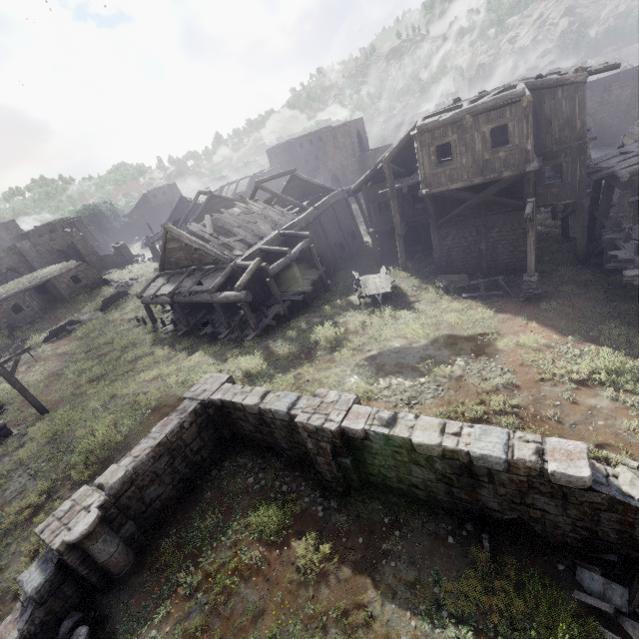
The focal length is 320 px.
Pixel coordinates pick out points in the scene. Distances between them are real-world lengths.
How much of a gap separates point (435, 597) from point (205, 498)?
6722 millimetres

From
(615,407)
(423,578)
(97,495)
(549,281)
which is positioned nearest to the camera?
(423,578)

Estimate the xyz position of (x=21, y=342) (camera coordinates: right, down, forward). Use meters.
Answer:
(-24.33, 1.92, 26.08)

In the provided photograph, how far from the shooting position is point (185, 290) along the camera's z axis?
2041 centimetres

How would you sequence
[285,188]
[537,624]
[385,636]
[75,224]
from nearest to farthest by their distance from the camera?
[537,624]
[385,636]
[285,188]
[75,224]

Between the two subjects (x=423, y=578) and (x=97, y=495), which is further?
(x=97, y=495)

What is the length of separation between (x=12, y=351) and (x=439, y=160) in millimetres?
34412

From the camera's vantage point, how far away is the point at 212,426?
1098cm

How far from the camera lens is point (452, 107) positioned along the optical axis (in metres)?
16.1

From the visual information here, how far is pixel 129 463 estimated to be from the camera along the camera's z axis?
897cm

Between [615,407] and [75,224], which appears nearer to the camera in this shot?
[615,407]

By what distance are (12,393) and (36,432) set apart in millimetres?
9425

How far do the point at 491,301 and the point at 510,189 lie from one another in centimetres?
617

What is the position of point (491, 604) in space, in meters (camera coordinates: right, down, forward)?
(3.27, 5.41, 6.06)

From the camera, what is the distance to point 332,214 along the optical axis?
1075 inches

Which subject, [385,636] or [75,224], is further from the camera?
[75,224]

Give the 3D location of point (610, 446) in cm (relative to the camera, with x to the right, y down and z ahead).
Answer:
(756, 331, 830)

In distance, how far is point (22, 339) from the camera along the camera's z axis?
86.9ft

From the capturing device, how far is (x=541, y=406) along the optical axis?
9.91 meters

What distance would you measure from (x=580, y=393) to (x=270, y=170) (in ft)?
178

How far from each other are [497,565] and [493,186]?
15.7 metres

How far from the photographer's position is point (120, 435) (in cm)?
1238

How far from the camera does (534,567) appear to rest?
646 centimetres
